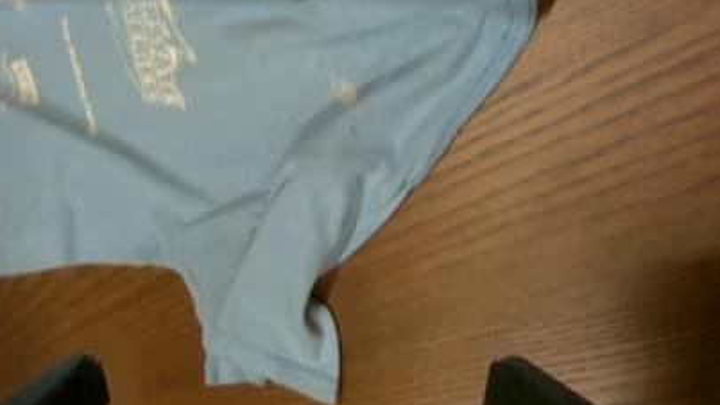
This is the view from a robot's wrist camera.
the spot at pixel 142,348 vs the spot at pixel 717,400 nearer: the spot at pixel 717,400
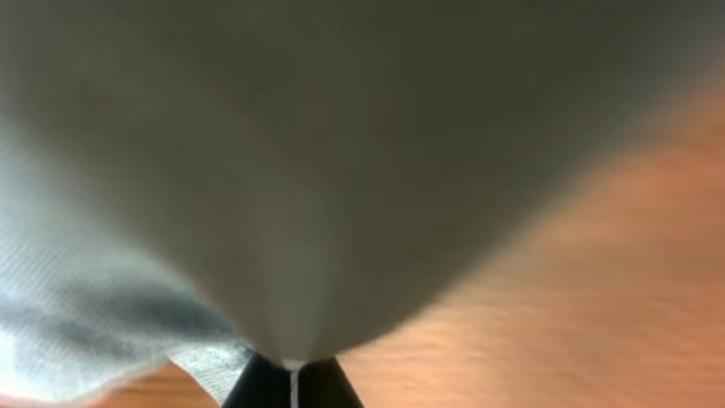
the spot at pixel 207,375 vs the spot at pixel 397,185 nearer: the spot at pixel 397,185
